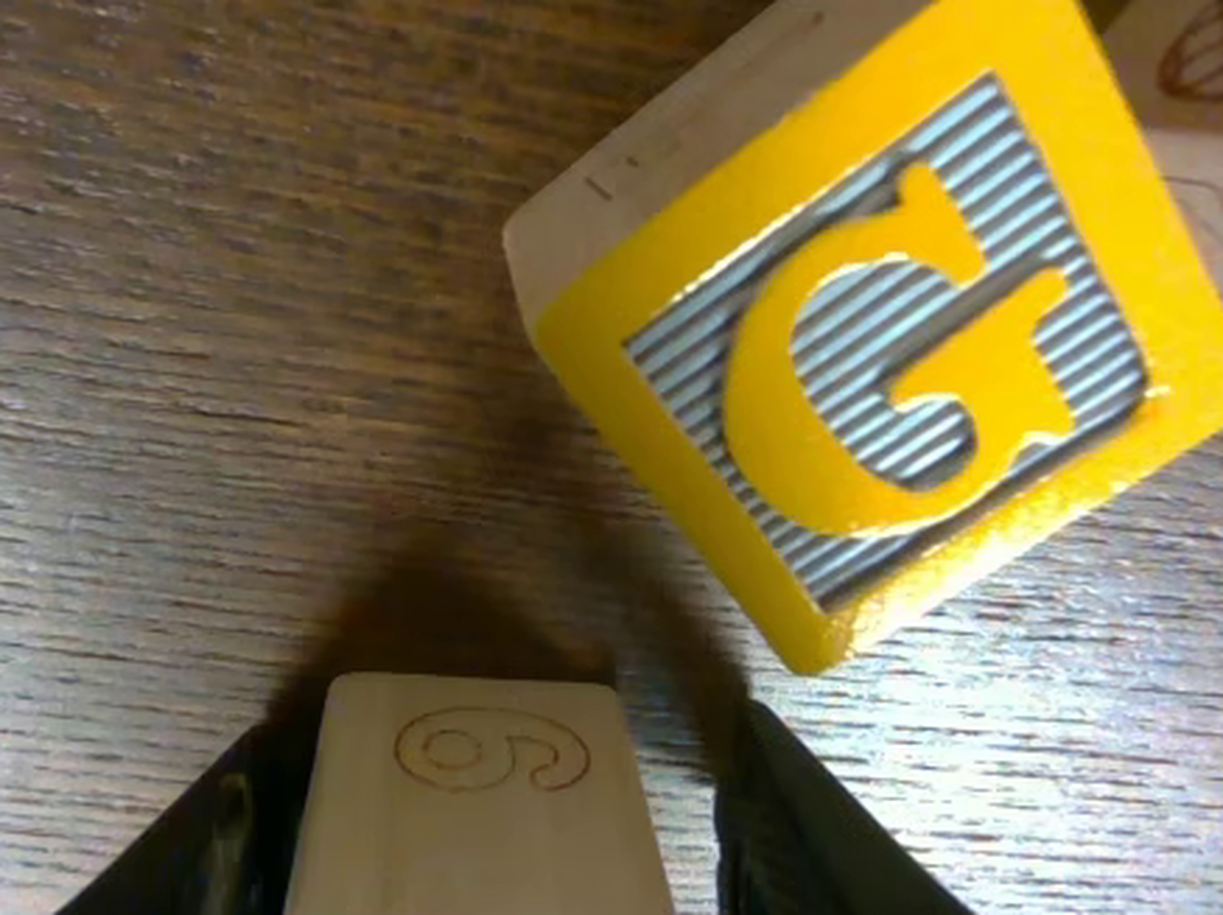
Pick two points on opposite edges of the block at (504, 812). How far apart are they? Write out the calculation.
Physical span ≈ 2.9 cm
Edges: (306, 812), (645, 812)
Apparent span = 645 - 306 = 339 px
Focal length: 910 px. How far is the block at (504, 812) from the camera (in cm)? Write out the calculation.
Depth = focal length * physical span / apparent span = 910 * 2.9 / 339 = 7.8 cm
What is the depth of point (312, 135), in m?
0.07
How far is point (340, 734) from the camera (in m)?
0.08
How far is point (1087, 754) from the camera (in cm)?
9.7
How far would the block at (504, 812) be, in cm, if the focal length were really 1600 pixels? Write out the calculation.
Depth = focal length * physical span / apparent span = 1600 * 2.9 / 339 = 13.7 cm
